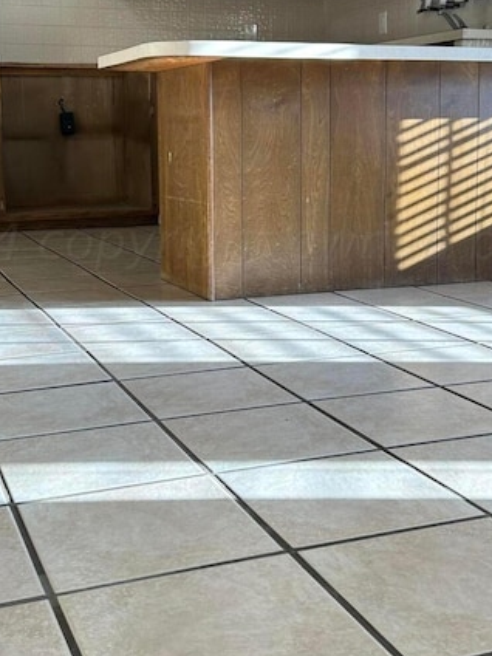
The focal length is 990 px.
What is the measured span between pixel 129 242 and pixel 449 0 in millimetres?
2109

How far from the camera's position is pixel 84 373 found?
7.47ft

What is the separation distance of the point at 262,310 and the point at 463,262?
854 millimetres

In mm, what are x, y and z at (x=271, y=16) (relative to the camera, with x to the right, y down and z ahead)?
(172, -2095, 6531)

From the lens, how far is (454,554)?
4.31 ft

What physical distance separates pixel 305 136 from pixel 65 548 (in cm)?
212

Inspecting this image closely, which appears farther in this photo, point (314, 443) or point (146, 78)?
point (146, 78)

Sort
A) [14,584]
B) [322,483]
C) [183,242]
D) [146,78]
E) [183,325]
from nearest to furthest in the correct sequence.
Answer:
[14,584] < [322,483] < [183,325] < [183,242] < [146,78]

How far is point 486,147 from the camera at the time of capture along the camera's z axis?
11.2 ft

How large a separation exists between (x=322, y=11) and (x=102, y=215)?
2.24 metres

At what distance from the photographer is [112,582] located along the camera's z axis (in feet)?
4.08

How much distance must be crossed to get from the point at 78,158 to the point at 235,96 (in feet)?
10.2

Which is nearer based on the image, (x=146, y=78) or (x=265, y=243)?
(x=265, y=243)

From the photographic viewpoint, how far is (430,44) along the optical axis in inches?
181

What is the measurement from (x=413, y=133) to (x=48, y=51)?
3.38 meters

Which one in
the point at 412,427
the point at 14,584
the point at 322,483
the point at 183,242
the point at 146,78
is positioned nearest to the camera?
the point at 14,584

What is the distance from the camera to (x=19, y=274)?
386cm

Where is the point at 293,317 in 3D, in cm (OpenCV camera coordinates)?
(14, -3, 291)

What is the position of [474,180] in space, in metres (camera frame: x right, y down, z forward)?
(0.80, -0.52, 3.43)

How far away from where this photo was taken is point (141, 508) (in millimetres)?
1477

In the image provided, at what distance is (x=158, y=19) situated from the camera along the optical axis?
6.26m

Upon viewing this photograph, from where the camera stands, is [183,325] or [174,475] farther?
[183,325]

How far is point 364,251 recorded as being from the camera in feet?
11.1
